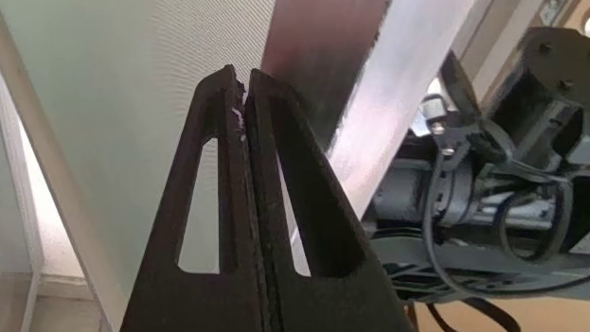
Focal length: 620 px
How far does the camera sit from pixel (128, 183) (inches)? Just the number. 11.0
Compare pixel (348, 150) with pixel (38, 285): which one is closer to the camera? pixel (348, 150)
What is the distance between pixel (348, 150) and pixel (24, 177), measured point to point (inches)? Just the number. 37.9
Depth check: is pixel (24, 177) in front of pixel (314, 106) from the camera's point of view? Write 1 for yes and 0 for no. 0
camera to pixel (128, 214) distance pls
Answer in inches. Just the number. 11.3
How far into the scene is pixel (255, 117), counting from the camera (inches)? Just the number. 5.0
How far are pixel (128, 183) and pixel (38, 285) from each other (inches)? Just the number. 43.8
